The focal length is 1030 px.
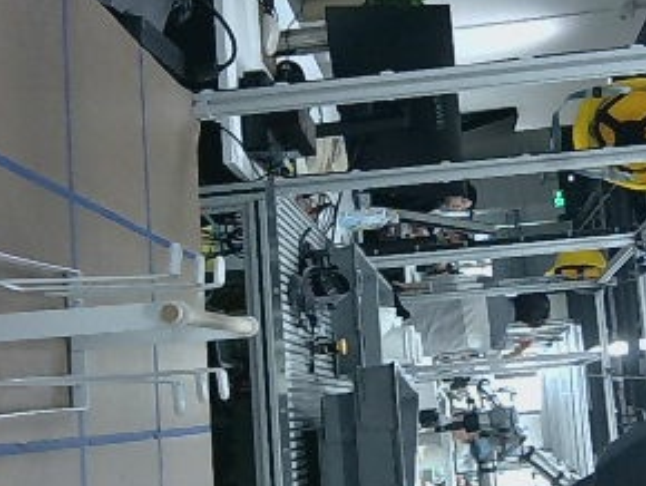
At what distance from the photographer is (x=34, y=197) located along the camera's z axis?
3.129 feet

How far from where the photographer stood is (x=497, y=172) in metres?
2.028

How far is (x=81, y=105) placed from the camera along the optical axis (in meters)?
1.091

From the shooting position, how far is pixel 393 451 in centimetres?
213.5

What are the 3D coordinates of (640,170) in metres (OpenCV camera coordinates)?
(0.648, -0.149, 2.073)

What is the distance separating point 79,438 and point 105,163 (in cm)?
30.9

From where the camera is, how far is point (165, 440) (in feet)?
4.121

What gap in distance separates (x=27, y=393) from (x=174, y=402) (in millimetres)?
415

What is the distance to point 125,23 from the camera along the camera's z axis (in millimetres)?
1328

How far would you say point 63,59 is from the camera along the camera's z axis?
1.055 metres

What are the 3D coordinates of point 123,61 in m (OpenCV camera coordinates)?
(-0.231, -0.211, 1.238)

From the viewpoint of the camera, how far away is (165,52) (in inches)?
55.61

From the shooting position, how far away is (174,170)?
1402 millimetres

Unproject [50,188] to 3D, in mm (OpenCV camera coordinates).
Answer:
(-253, -50, 991)
